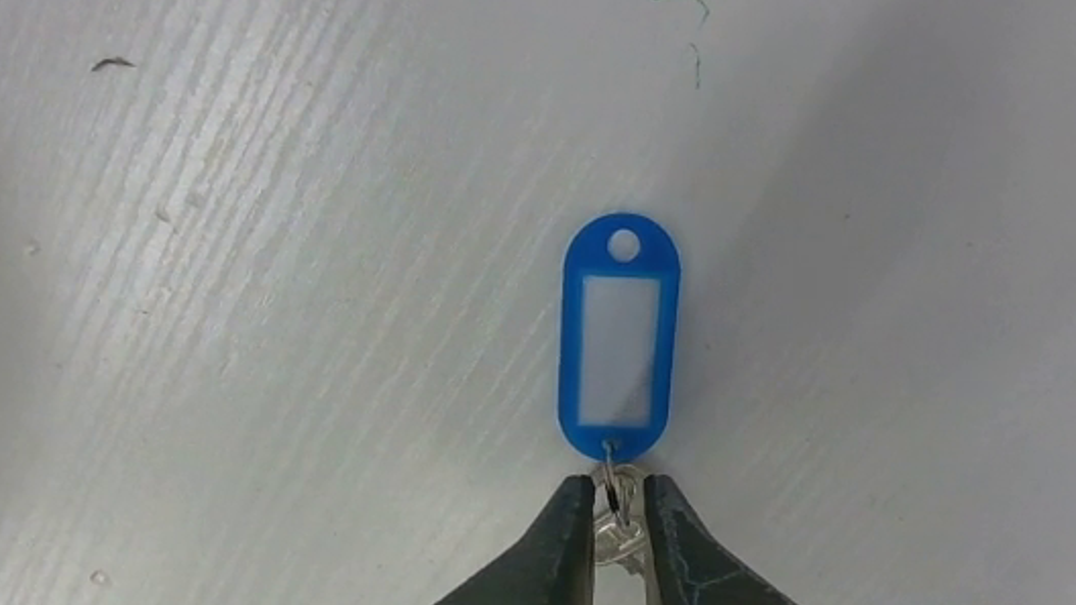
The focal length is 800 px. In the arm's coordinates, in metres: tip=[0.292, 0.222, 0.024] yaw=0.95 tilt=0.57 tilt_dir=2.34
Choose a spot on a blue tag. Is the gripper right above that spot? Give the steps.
Blue tag: pixel (622, 263)
Where the gripper would land: (612, 459)
Error right in the picture ≈ 0.002 m
Error up in the picture ≈ 0.040 m
Picture right, in the arm's axes = (cos(yaw), sin(yaw)) = (cos(0.95), sin(0.95)) = (0.582, 0.813)
Picture up, in the arm's axes = (-sin(yaw), cos(yaw)) = (-0.813, 0.582)
Move = error right * picture right + error up * picture up = 0.002 * (0.582, 0.813) + 0.040 * (-0.813, 0.582) = (-0.031, 0.025) m
Target = tip + move = (0.292, 0.222) + (-0.031, 0.025) = (0.261, 0.247) m
Length of the move = sqrt((-0.031)^2 + 0.025^2) = 0.040 m
Lined up (within 0.02 m)? 0.040 >= 0.02, so no
